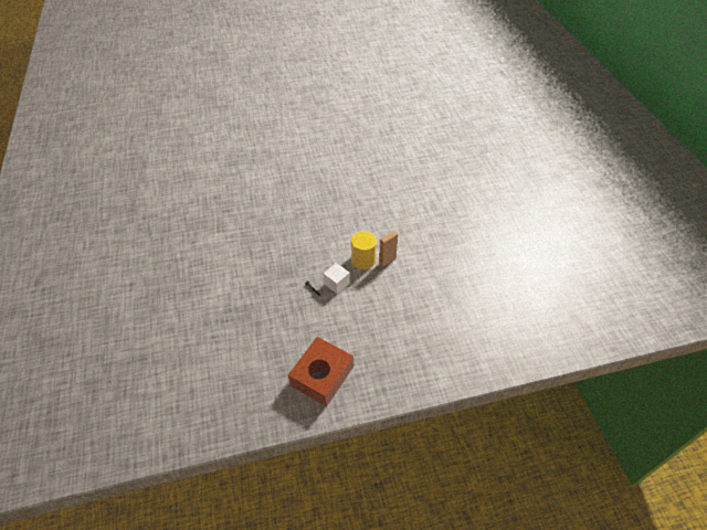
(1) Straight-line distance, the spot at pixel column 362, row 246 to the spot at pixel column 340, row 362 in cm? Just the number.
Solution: 17.4
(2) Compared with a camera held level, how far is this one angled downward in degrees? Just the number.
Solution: 51
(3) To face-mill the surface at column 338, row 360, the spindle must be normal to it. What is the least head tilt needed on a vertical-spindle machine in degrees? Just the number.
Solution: 0
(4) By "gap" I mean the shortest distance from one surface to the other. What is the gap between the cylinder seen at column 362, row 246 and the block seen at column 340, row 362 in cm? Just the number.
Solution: 14.0
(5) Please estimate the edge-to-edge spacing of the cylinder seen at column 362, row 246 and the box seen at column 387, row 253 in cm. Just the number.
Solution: 0.5
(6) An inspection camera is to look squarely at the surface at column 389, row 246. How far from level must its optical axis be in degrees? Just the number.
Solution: 1
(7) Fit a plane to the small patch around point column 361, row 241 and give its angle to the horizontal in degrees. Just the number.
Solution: 0
